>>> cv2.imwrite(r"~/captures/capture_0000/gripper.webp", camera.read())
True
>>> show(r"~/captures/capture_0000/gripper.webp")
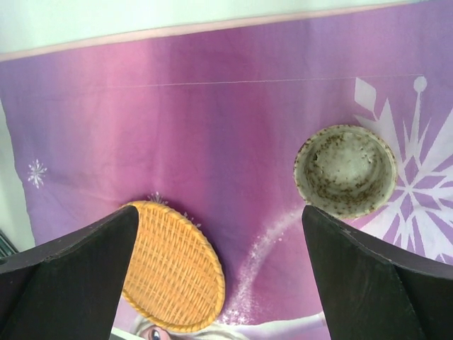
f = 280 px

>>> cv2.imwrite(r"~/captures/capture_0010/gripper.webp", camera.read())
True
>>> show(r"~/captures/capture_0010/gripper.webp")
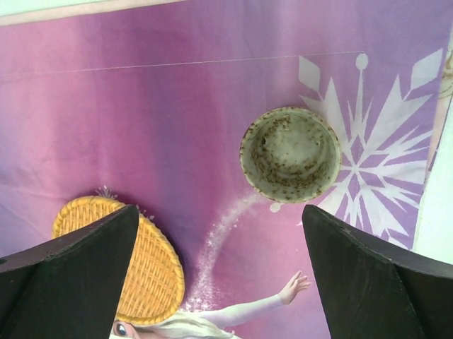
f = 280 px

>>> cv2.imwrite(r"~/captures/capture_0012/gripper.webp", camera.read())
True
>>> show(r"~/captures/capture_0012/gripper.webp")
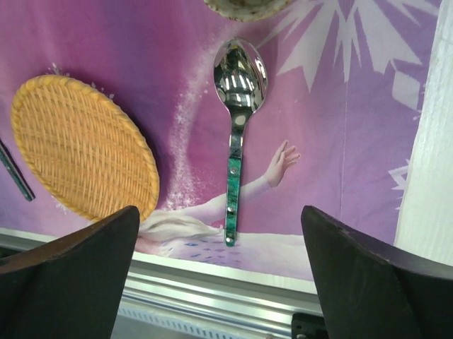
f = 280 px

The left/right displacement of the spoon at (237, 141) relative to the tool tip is 0.5 inches right.
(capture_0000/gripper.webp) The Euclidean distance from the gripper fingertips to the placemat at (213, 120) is 5.7 inches.
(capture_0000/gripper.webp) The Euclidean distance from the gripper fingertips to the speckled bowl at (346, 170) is 5.4 inches.
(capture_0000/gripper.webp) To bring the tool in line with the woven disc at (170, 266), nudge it left.
